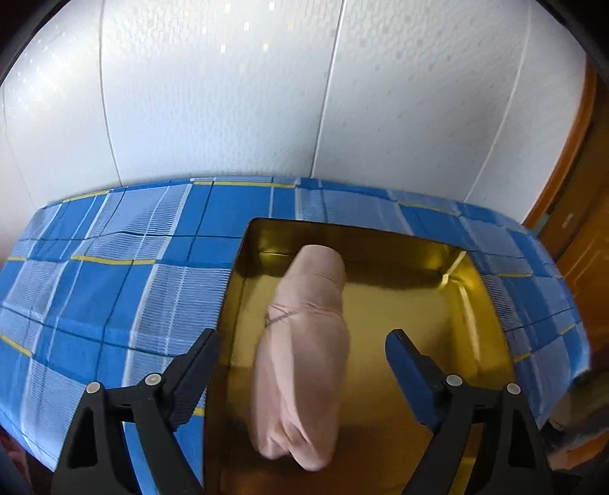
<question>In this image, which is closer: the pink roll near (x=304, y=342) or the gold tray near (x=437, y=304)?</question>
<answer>The pink roll, I think.</answer>
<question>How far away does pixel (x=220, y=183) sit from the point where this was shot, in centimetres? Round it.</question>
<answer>About 34 cm from the camera.</answer>
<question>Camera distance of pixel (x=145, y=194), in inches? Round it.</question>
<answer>Somewhere near 13 in.</answer>
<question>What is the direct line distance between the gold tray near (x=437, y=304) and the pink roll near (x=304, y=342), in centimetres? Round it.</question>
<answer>approx 20 cm</answer>
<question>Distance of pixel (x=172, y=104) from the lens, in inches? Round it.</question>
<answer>Its depth is about 11 in.</answer>
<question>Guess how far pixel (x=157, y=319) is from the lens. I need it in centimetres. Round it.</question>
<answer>Pixel (x=157, y=319) sits about 20 cm away.</answer>
